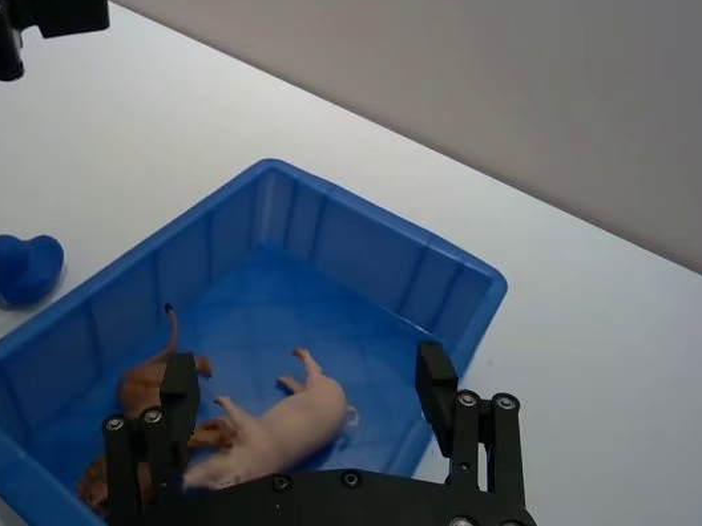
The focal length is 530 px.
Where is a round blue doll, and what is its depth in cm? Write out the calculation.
Location: (20, 270)
Edges: (19, 238), (19, 307)
Apparent size = 307 − 238 = 69 px
Real size ≈ 4.5 cm
Depth = focal length × real size ÷ apparent size = 530 × 4.5 ÷ 69 = 34.6 cm
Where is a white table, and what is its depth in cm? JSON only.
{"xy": [134, 136], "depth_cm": 48.8}
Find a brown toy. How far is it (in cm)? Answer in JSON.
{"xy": [142, 385], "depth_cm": 27.2}
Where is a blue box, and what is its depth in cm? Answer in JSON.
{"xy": [402, 261], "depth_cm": 33.7}
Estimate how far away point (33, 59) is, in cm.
56.7
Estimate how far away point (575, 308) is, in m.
0.40
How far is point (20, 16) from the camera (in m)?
0.13
